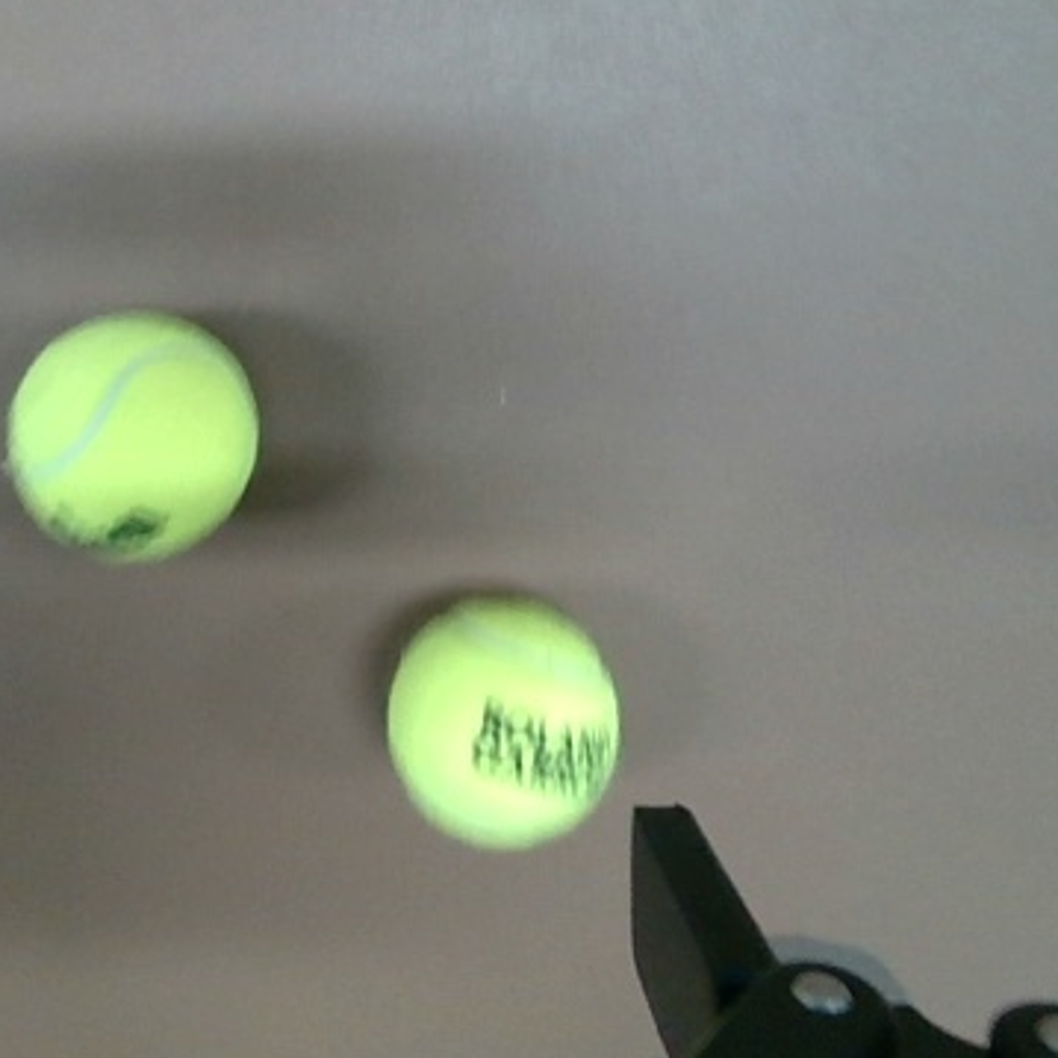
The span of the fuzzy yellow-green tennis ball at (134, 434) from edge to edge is 66 millimetres.
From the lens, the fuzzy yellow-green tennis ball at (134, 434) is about 298 millimetres away.
